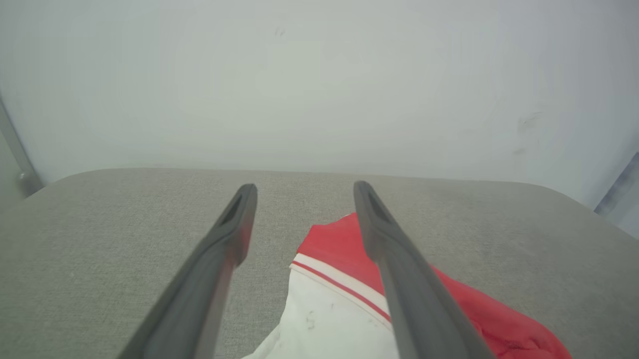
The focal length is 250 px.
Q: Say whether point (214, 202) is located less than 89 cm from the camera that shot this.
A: yes
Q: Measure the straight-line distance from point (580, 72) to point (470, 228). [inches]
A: 27
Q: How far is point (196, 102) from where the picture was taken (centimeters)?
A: 59
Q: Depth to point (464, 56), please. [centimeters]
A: 60
